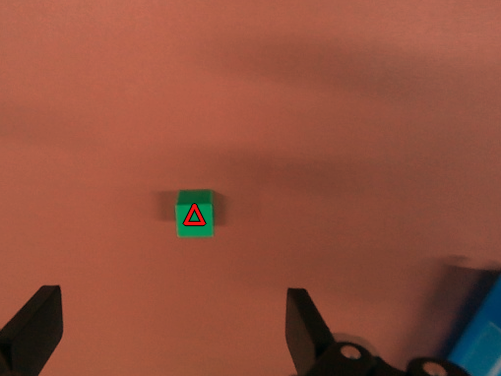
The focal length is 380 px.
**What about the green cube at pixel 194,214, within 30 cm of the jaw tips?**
Yes.

